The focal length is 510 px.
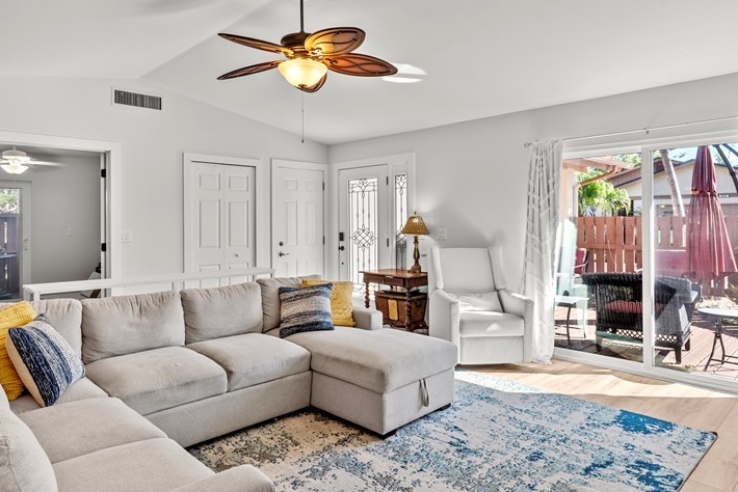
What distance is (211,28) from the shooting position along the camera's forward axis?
3.44 m

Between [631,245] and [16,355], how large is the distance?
4454 mm

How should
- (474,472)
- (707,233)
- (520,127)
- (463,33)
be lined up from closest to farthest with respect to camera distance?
(474,472), (463,33), (707,233), (520,127)

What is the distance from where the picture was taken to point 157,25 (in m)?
3.22

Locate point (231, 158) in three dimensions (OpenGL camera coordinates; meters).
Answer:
(-1.57, 1.01, -5.64)

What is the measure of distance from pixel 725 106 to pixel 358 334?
314cm

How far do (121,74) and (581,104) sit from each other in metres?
4.19

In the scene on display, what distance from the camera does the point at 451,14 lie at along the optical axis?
3160 mm

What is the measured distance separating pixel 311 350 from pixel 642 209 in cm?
299

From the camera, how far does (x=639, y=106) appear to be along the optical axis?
4.30 m

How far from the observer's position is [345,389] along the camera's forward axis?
3210mm

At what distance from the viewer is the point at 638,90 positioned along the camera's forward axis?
14.0 feet

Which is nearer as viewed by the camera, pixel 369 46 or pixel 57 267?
pixel 369 46

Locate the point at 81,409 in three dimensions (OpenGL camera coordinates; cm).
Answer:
(-126, -71, -219)

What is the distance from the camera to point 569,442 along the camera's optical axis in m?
3.12

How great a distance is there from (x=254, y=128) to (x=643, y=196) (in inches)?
159

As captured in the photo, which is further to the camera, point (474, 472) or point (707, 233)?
point (707, 233)

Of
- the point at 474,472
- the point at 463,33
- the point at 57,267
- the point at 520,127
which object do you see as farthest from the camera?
the point at 57,267

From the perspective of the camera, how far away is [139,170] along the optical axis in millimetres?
4904

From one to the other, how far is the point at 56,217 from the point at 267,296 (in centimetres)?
537

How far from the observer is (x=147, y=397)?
8.55 feet

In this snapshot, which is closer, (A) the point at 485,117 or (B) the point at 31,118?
(B) the point at 31,118

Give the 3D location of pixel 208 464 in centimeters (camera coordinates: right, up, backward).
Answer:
(-85, -113, -270)
